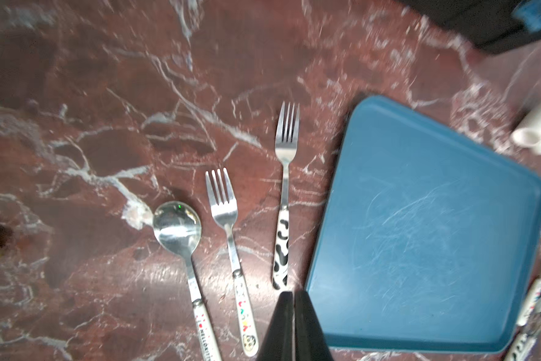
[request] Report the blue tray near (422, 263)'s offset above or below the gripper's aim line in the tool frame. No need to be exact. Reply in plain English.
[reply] The TCP, moving up or down in the end effector's frame to center on the blue tray near (422, 263), needs to go 12 cm down.
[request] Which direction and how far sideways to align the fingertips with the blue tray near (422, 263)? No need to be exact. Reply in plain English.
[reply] The left/right displacement of the blue tray relative to the tool tip is 17 cm right.
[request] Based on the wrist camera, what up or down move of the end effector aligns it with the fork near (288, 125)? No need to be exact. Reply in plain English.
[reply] The up/down move of the end effector in its own frame that lines it up with the fork near (288, 125) is 4 cm up.
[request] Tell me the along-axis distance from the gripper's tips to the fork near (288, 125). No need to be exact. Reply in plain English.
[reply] Along where the gripper points, the separation between its tips and the fork near (288, 125) is 15 cm.
